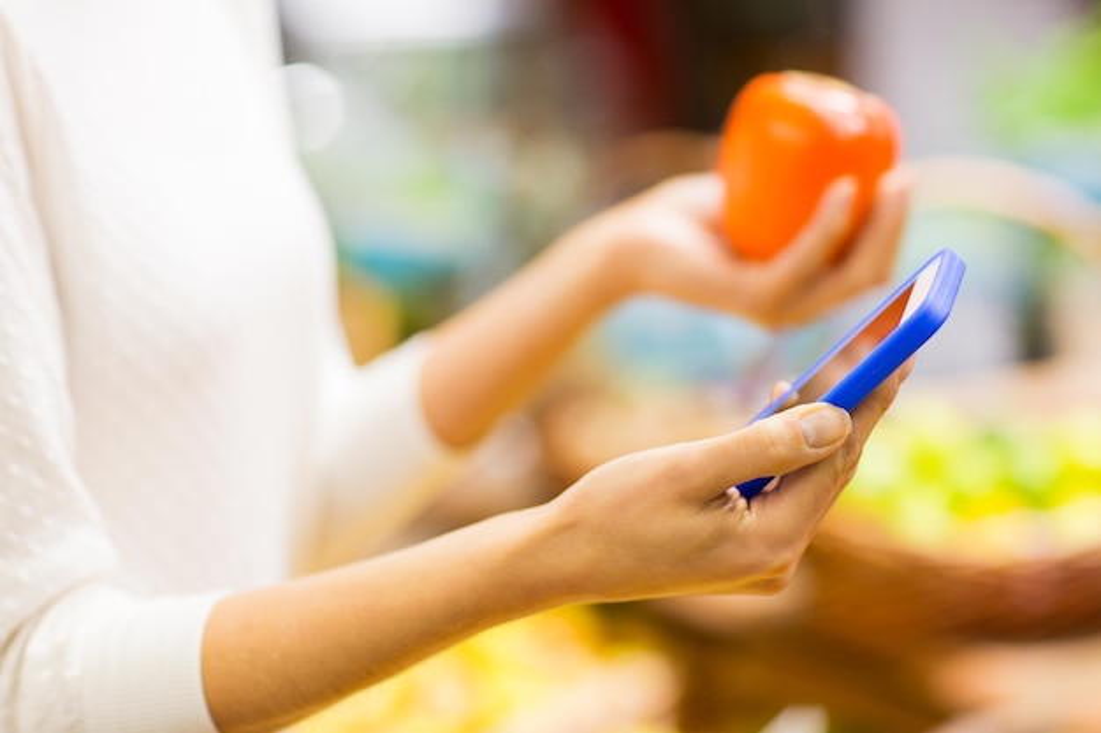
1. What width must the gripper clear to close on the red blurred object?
0.081 meters
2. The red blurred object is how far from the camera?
0.868 meters
